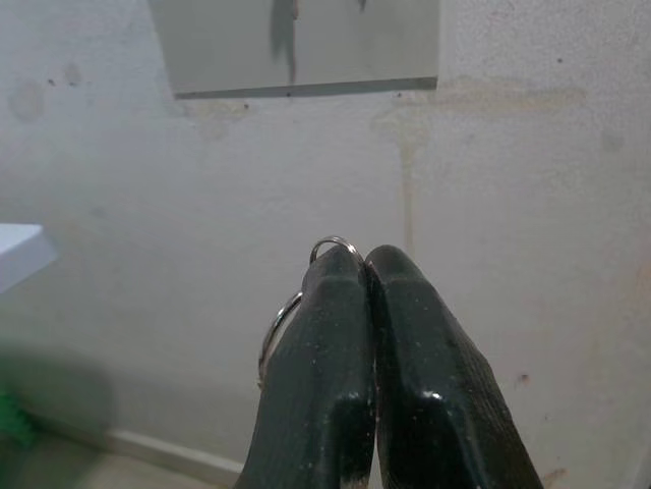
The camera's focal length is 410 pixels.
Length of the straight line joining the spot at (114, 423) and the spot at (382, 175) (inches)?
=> 33.7 inches.
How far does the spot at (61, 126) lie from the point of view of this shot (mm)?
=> 553 millimeters.
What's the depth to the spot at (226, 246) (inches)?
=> 21.8 inches.
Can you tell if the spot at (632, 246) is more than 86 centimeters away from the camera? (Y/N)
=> N.
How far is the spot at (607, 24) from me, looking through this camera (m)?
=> 0.318 meters.
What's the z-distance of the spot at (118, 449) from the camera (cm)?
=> 93.5 centimeters.
